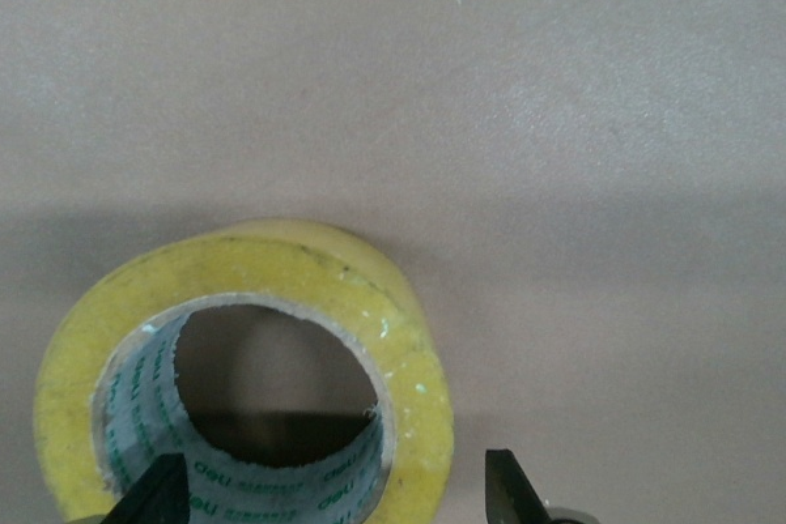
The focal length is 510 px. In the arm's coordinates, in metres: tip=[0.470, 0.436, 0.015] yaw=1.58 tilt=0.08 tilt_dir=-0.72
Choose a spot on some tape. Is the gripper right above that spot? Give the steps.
Tape: at (334, 522)
Going straight down, the gripper lands at: (337, 460)
Error right in the image ≈ 0.002 m
Error up in the image ≈ -0.005 m
Image right, in the arm's axes = (cos(yaw), sin(yaw)) = (cos(1.58), sin(1.58)) = (-0.009, 1.000)
Image up, in the arm's axes = (-sin(yaw), cos(yaw)) = (-1.000, -0.009)
Move = error right × image right + error up × image up = 0.002 × (-0.009, 1.000) + (-0.005) × (-1.000, -0.009) = (0.005, 0.002) m
New position = tip + move = (0.470, 0.436) + (0.005, 0.002) = (0.475, 0.438) m
Length of the move = √(0.005² + 0.002²) = 0.005 m
Lined up (within 0.02 m)? 0.005 < 0.02, so yes
